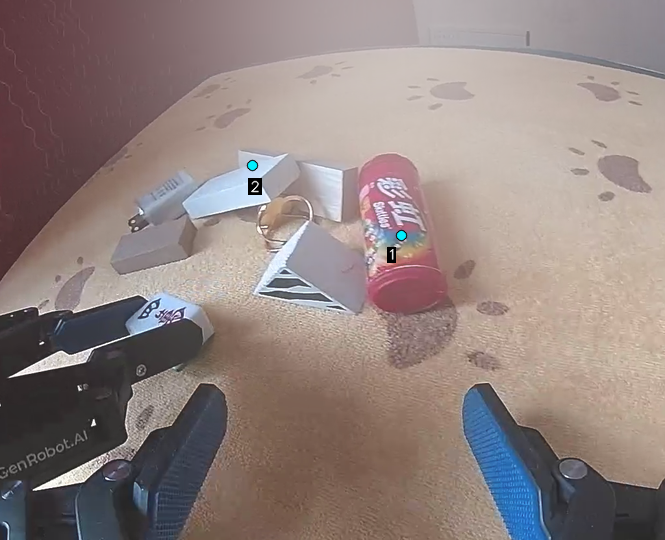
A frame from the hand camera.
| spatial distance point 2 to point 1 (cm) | 11.5 |
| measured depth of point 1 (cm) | 17.0 |
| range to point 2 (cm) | 23.8 |
